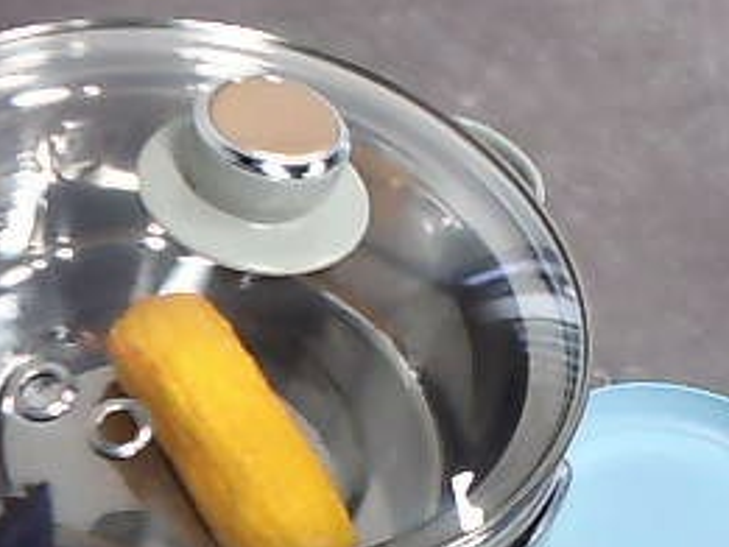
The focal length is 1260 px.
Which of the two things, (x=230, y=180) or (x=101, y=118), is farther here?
(x=101, y=118)

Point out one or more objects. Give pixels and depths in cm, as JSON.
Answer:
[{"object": "steamer", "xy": [155, 433], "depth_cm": 44.7}, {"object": "yellow corn", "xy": [230, 428], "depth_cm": 42.2}]

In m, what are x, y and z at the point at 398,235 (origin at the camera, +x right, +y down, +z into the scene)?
(0.013, -0.015, 0.493)

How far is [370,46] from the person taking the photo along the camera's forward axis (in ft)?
2.497

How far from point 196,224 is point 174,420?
8.5cm

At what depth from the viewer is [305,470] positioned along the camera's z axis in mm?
422

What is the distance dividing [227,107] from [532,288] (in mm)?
137

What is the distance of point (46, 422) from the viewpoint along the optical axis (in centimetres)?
48.0

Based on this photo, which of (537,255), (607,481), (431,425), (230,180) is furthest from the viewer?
(607,481)

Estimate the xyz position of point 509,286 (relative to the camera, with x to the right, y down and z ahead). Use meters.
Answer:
(0.052, 0.005, 0.454)

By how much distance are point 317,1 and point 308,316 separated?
0.325 meters

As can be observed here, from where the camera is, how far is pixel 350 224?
378 mm

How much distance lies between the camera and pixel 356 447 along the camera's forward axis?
1.664 feet

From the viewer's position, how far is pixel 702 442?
0.576 meters

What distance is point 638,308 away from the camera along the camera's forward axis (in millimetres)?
652

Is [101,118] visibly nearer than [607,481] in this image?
Yes

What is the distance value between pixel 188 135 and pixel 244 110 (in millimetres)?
18

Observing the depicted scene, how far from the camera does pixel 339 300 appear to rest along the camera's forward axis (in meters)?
0.510
